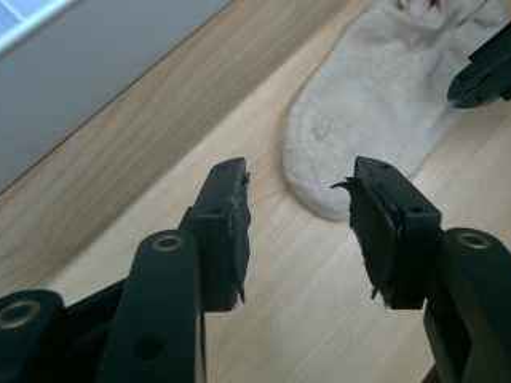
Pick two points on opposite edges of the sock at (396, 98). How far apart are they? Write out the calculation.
True size ≈ 8.5 cm
Endpoints: (333, 51), (445, 135)
Size in pixels = sqrt((445 - 333)^2 + (135 - 51)^2) = 140 px
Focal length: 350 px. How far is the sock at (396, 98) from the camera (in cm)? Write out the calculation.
Depth = focal length * true size / size in pixels = 350 * 8.5 / 140 = 21.2 cm
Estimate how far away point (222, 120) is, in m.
0.184
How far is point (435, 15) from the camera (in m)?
0.204
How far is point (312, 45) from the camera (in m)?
0.202
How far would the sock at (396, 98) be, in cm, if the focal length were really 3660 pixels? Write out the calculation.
Depth = focal length * true size / size in pixels = 3660 * 8.5 / 140 = 222.2 cm
